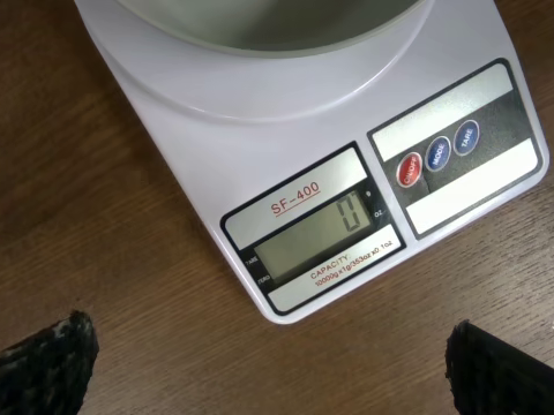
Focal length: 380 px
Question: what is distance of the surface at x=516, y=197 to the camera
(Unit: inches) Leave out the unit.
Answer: 7.5

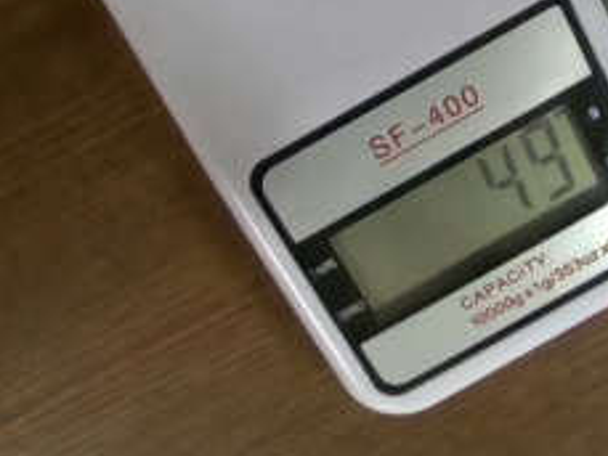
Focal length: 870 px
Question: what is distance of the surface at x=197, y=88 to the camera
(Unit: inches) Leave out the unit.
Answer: 6.2

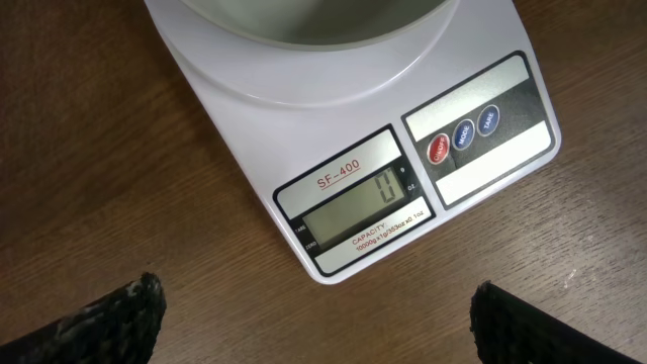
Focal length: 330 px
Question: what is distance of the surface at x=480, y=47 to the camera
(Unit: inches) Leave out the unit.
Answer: 6.2

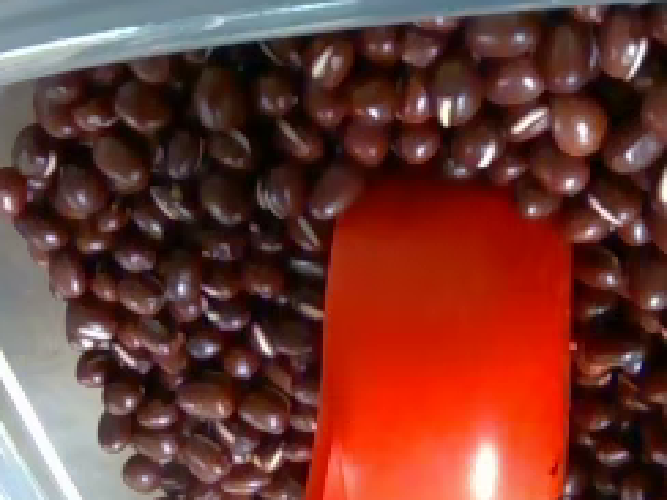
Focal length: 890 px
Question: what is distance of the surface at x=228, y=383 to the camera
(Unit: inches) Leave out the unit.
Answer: 5.0

